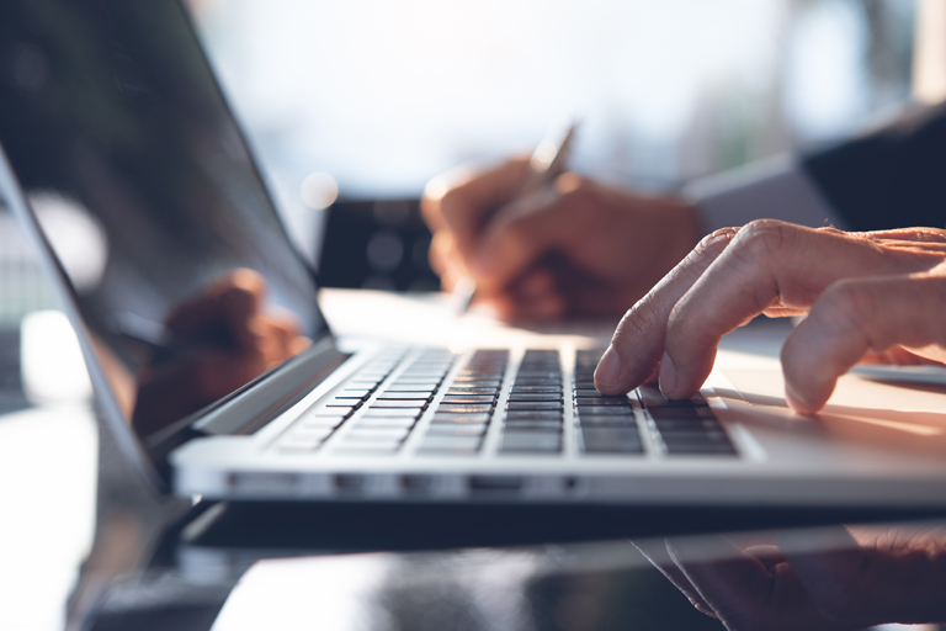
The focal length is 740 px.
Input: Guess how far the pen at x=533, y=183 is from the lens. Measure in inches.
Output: Around 16.6 inches.
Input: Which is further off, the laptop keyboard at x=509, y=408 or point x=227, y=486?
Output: The laptop keyboard at x=509, y=408.
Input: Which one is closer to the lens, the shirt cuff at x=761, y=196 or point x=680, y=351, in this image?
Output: Point x=680, y=351.
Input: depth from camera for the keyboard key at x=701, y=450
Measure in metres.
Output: Around 0.157 metres.
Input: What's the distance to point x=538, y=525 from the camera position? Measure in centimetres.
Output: Around 15.3 centimetres.
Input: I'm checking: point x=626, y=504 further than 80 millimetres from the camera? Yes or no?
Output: Yes.
